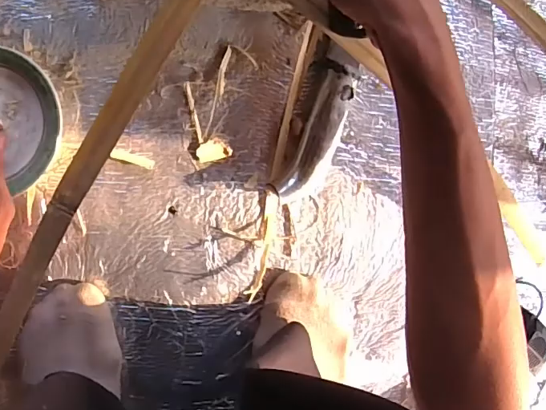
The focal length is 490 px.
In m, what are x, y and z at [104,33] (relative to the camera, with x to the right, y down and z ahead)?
(-0.129, -0.146, 0.373)

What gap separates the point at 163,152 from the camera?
40.2cm

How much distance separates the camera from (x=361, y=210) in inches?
17.58

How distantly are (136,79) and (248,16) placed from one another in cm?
13.4

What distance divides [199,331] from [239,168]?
0.496ft

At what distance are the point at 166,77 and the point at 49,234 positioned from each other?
0.16 metres

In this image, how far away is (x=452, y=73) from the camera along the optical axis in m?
0.24

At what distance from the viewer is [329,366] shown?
1.464 ft

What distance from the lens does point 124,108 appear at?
313 millimetres

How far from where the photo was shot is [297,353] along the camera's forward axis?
406mm

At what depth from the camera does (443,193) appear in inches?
9.84

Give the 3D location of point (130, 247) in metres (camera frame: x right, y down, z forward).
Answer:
(-0.122, 0.036, 0.410)

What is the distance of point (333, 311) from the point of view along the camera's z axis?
1.470 feet

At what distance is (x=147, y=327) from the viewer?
428 mm

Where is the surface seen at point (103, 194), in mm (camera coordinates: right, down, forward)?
(-141, -11, 397)
